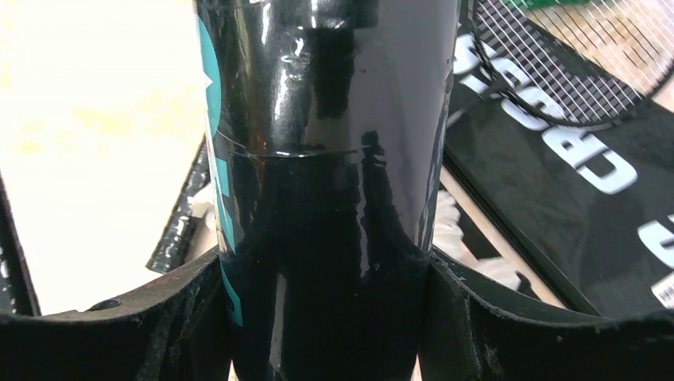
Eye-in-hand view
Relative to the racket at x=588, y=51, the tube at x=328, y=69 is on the left in the image.
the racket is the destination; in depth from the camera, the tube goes farther
